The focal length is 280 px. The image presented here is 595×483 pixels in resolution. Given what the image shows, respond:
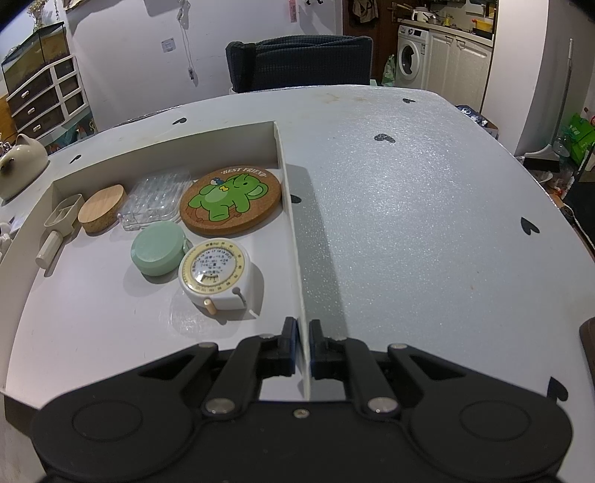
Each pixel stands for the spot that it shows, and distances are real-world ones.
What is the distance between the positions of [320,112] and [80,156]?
0.489 meters

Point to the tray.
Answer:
(289,239)

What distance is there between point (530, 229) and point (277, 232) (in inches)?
10.17

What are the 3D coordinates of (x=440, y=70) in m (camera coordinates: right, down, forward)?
(1.111, -1.534, 1.682)

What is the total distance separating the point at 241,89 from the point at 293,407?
0.738 metres

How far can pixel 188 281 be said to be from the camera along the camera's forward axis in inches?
6.87

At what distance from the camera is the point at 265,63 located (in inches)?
21.71

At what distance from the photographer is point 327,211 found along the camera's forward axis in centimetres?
24.0

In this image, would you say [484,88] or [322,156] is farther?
[484,88]

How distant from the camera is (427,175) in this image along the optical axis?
27.3 cm

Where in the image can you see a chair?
(301, 61)

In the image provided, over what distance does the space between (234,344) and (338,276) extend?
86 mm

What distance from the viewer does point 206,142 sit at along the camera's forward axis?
0.264m

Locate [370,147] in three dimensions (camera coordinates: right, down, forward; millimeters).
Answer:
(81, -133, 311)

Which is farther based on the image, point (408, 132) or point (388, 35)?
point (388, 35)

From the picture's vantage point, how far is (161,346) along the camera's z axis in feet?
0.535

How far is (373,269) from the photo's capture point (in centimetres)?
19.8

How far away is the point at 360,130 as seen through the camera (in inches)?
13.53

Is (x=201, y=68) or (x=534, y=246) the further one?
(x=201, y=68)
